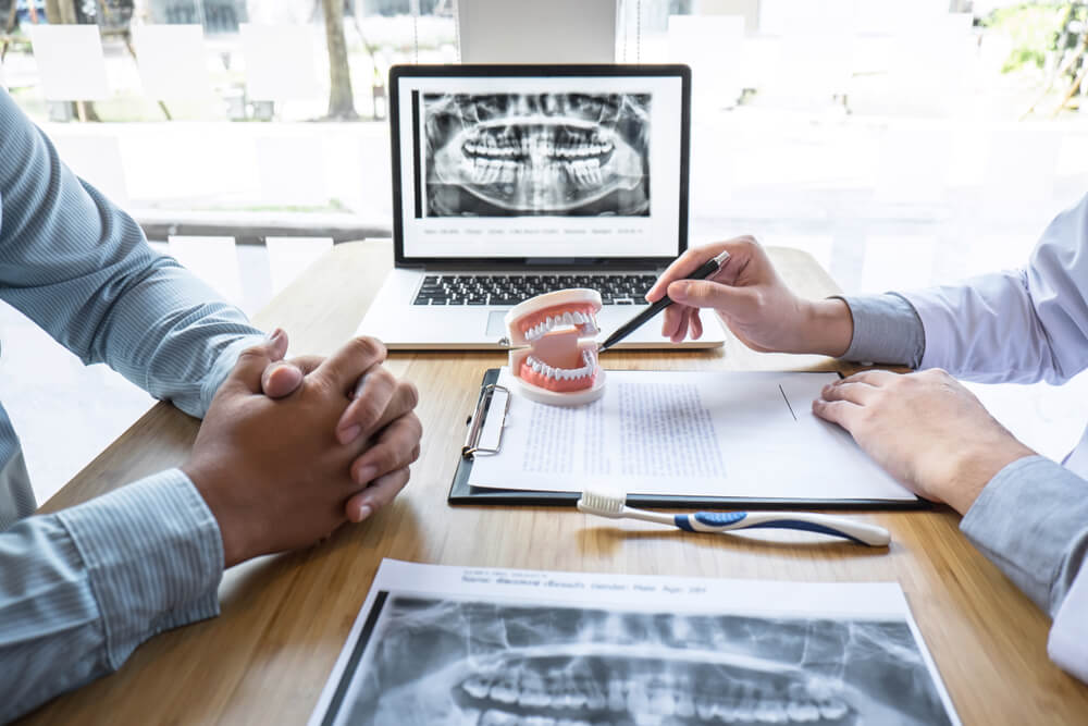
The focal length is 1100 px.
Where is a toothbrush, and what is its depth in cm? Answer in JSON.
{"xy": [739, 519], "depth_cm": 66.4}
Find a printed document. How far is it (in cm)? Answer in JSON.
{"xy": [681, 440], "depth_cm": 76.5}
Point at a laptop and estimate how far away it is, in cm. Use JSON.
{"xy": [531, 196], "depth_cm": 108.9}
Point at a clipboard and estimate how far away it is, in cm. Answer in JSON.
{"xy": [645, 502], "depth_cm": 69.3}
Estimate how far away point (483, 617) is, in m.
0.605
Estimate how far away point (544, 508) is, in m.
0.697
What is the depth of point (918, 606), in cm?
61.7
